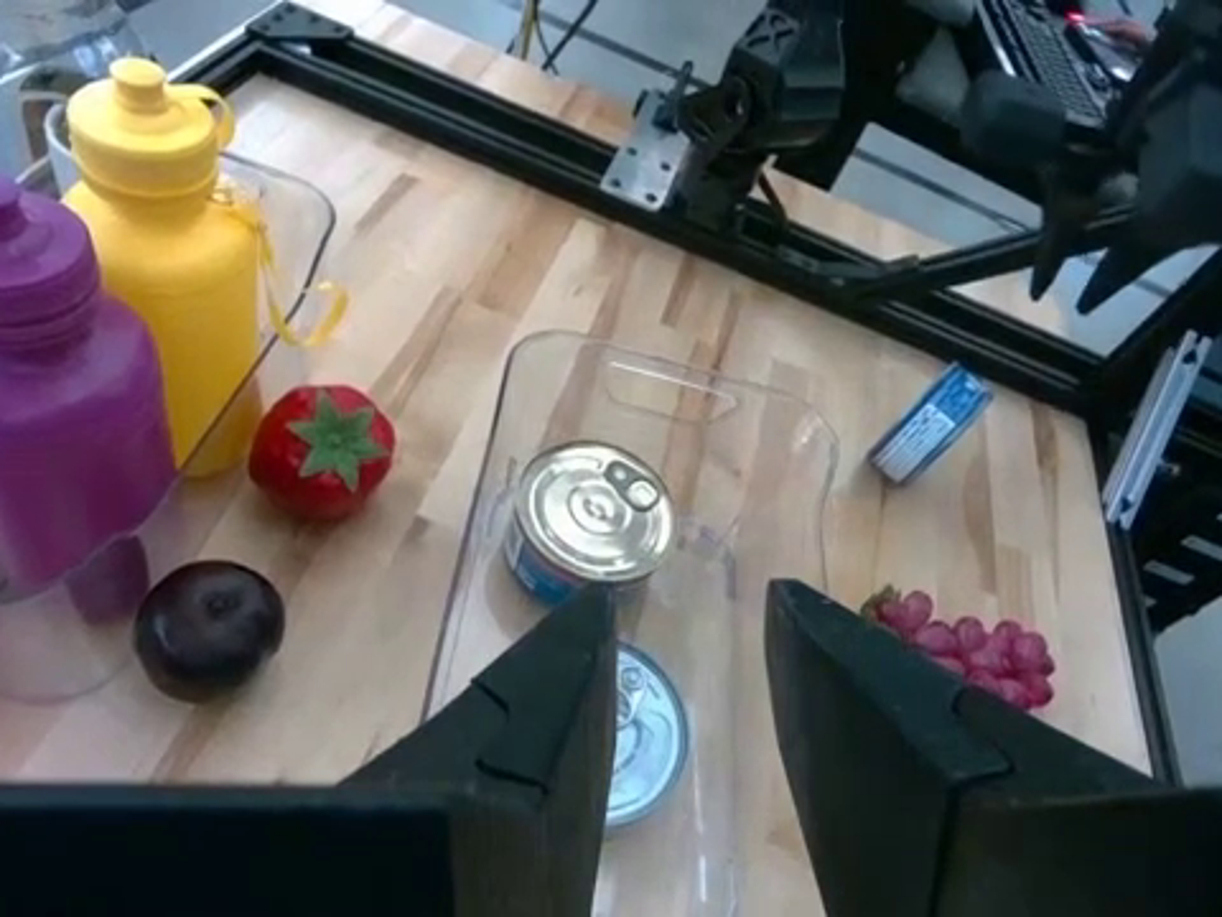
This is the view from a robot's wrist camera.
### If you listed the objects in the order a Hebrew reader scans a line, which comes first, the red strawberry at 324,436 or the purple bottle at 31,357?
The red strawberry

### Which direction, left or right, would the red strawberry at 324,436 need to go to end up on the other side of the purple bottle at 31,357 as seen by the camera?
Left

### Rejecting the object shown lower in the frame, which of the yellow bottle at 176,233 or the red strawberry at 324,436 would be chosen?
The yellow bottle

